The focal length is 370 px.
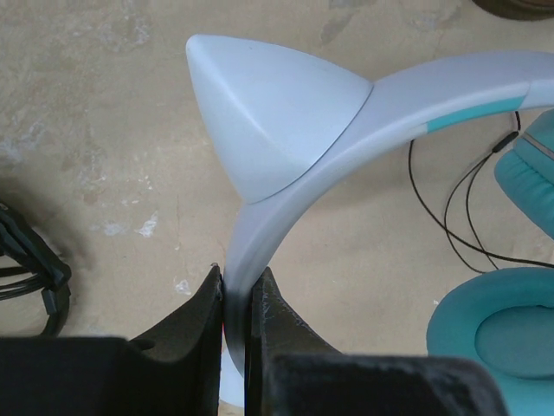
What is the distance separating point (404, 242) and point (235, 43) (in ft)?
1.007

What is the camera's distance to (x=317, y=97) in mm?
96

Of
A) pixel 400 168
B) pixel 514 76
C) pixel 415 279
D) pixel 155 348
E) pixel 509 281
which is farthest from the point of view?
pixel 415 279

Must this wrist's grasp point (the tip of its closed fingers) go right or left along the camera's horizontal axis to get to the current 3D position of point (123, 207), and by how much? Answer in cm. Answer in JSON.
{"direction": "left", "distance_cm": 13.7}

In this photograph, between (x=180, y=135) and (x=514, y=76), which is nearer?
(x=514, y=76)

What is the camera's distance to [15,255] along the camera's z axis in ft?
1.036

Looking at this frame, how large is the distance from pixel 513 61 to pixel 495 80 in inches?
0.47

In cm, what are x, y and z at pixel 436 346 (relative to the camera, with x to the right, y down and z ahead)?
(7.6, 6.6, 17.7)

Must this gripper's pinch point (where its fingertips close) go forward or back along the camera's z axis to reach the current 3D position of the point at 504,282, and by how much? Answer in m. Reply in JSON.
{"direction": "forward", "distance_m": 0.036}

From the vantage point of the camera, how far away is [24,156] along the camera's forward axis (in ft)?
1.131

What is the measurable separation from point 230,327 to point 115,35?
0.321 m

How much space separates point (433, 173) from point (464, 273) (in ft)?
0.348

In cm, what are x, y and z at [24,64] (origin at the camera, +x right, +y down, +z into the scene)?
(-22.8, -12.9, 32.6)

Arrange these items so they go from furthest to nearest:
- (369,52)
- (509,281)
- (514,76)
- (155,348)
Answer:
1. (369,52)
2. (509,281)
3. (514,76)
4. (155,348)

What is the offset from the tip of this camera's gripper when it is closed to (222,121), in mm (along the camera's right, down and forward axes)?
(-3, -50, -47)

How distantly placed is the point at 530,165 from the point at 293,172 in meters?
0.080

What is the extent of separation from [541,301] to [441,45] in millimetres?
237

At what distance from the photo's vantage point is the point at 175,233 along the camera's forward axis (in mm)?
361

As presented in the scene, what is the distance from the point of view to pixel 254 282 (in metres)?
0.115

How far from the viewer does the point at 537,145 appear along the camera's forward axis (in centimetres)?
11.8

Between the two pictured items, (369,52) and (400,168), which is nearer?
(369,52)

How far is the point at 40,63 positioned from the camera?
1.070 ft

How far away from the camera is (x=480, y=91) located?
0.292 ft

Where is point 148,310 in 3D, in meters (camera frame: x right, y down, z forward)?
(-0.134, 0.106, 0.380)

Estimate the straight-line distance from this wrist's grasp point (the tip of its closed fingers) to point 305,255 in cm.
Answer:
22.3

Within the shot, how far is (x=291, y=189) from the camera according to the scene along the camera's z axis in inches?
3.92

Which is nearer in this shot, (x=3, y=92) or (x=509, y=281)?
(x=509, y=281)
